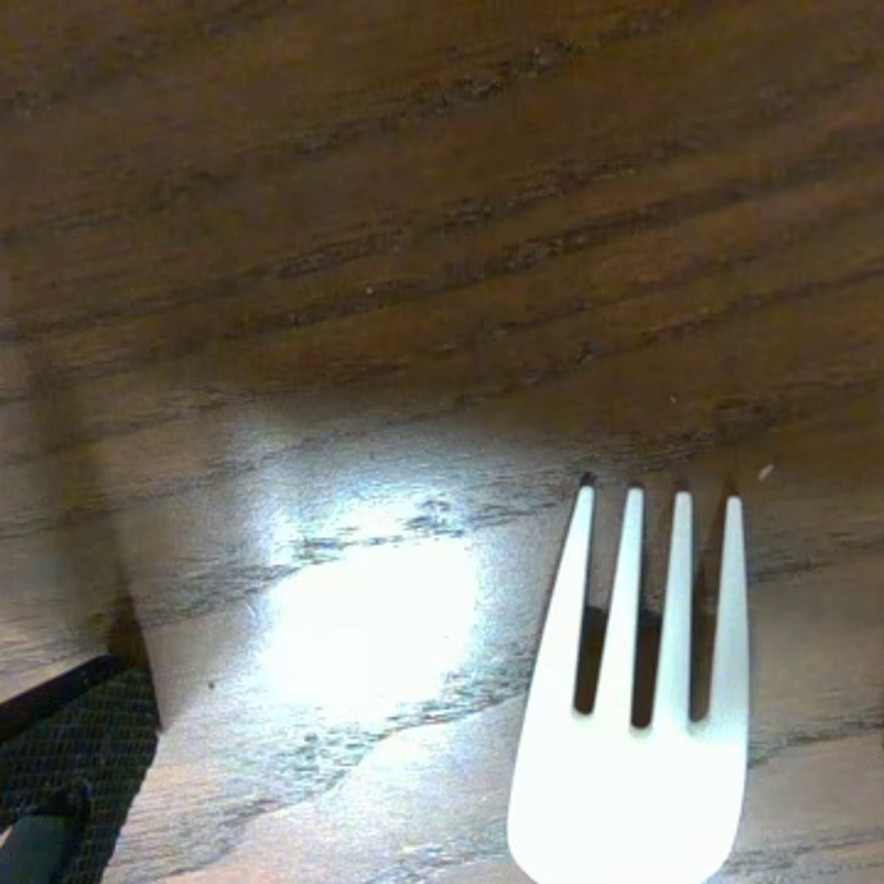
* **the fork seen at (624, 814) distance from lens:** 10 cm.
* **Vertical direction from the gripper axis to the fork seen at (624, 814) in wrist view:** Down.
